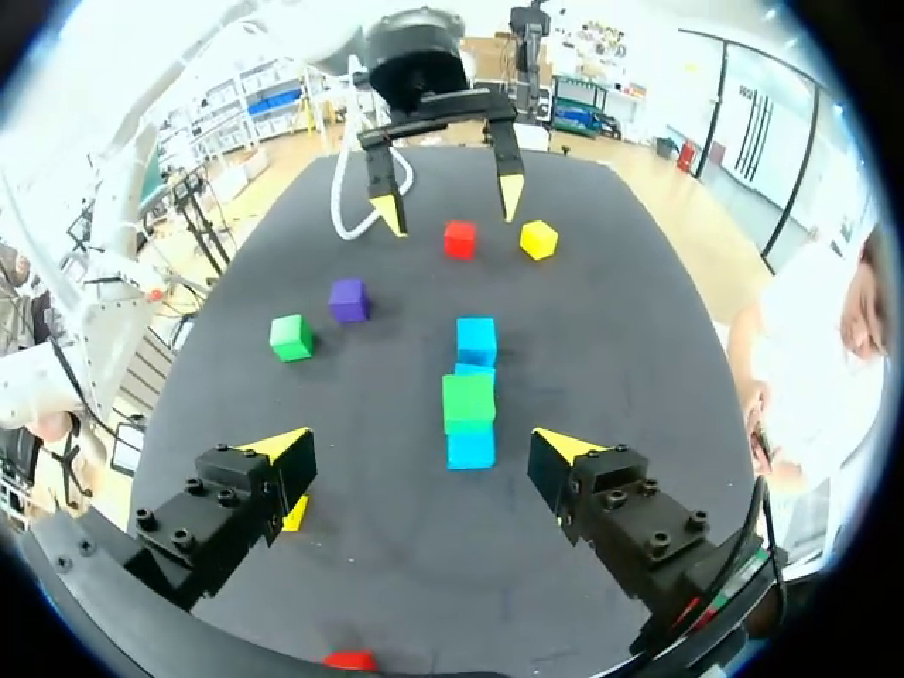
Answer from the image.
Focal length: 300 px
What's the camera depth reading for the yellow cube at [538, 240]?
12.2 inches
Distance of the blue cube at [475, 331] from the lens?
9.3 inches
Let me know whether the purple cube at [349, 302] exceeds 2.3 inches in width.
no
